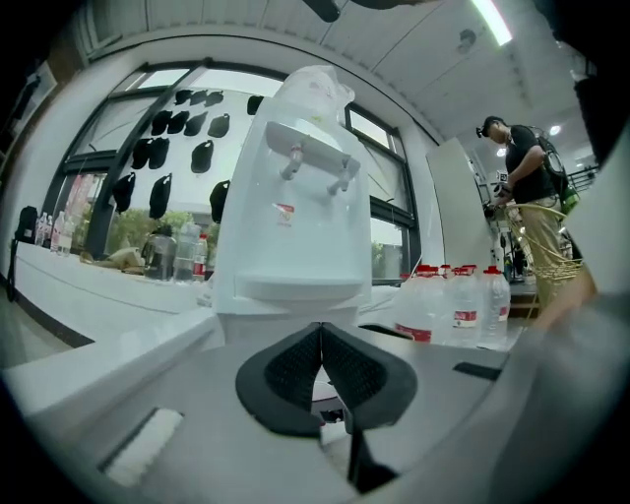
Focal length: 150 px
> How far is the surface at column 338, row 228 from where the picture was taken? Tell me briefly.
Somewhere near 0.318 metres.
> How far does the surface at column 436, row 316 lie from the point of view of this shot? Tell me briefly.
The depth is 0.461 metres.
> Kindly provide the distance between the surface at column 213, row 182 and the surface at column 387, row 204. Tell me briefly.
The distance is about 1.375 metres.
